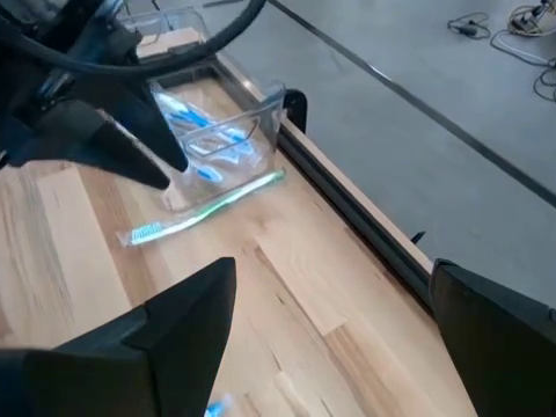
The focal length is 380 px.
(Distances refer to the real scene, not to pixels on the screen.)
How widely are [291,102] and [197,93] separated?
149 millimetres

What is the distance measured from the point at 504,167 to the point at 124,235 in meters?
1.805

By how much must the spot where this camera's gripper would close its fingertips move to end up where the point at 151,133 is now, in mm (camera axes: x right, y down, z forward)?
(-89, -62, 112)

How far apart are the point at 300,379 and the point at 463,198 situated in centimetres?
149.8

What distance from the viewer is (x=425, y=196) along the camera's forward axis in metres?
1.579

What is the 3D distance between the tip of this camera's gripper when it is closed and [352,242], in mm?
295

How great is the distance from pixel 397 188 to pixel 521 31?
77.97 inches

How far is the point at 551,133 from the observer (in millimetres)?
1884

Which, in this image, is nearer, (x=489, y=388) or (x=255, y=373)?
(x=489, y=388)

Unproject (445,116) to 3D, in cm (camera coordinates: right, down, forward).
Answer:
(89.5, -49.3, 196.0)

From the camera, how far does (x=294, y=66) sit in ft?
7.466

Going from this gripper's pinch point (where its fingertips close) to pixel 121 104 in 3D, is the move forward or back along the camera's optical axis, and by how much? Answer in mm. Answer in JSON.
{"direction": "forward", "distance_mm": 100}

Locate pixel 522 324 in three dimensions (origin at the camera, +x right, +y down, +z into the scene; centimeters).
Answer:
(4.5, 2.1, 6.6)

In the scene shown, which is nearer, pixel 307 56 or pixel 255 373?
pixel 255 373

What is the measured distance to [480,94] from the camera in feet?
6.933

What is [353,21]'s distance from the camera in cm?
271.5

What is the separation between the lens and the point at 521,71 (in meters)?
2.301

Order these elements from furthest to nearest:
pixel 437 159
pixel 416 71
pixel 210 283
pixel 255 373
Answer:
pixel 416 71 > pixel 437 159 > pixel 255 373 > pixel 210 283

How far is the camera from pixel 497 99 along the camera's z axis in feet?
6.852

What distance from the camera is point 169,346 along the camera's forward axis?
0.216 ft

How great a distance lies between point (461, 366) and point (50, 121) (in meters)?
0.220

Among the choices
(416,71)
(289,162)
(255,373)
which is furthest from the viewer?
(416,71)

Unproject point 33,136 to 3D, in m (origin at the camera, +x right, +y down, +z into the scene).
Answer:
(-0.125, -0.037, 0.199)

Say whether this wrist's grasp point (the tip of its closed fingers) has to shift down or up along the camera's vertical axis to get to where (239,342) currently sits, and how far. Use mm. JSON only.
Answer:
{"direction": "down", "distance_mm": 96}

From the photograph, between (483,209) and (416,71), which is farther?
(416,71)

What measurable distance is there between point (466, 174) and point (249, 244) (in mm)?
1569

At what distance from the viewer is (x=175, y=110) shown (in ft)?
1.608
